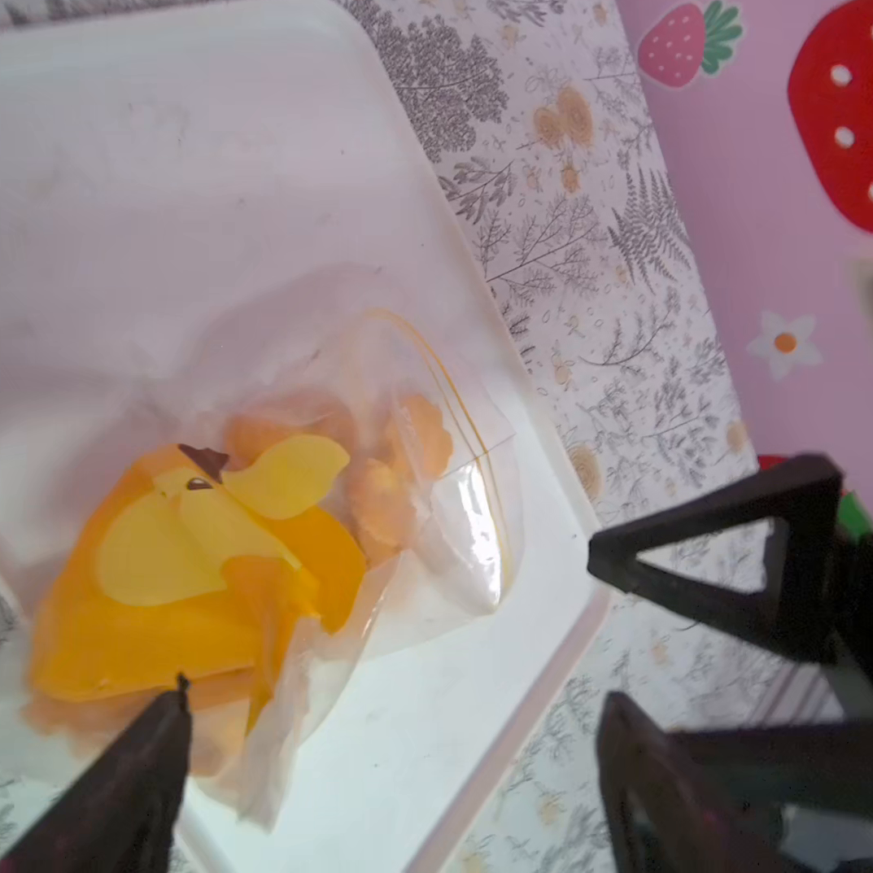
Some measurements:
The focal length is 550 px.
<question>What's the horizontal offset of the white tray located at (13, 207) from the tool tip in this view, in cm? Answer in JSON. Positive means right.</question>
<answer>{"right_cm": -14.5}</answer>
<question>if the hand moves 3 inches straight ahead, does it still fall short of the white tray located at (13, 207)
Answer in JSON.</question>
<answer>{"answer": true}</answer>
